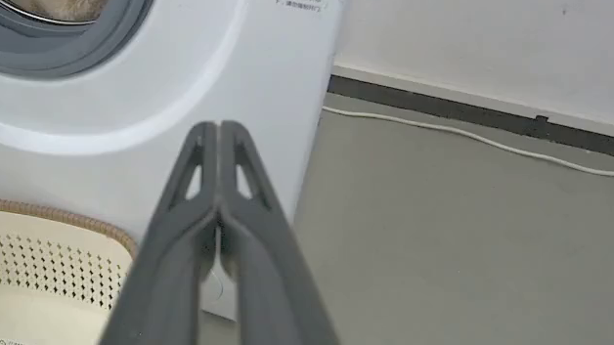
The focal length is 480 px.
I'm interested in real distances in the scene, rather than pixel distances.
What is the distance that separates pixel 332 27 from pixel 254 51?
5.6 centimetres

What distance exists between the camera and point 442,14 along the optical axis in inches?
33.10

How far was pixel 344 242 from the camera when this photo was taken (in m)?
0.75

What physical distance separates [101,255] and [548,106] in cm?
79.4

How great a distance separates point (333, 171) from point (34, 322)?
0.51 meters

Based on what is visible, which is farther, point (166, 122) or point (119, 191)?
point (119, 191)

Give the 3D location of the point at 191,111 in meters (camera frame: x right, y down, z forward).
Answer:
(-0.092, -0.048, 0.372)

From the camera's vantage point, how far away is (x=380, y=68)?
93.2 cm

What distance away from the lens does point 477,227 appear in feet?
2.68

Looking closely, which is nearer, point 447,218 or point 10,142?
point 10,142

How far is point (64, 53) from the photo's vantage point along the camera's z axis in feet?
1.23

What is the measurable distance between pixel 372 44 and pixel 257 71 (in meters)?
0.60

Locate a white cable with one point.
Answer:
[513, 147]

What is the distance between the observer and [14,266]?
0.55 metres

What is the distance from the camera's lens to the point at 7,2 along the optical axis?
459mm

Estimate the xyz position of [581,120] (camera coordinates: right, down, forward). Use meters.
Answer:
(0.466, -0.095, 0.929)

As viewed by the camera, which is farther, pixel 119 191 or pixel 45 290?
pixel 45 290

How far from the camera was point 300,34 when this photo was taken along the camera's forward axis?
0.31 m
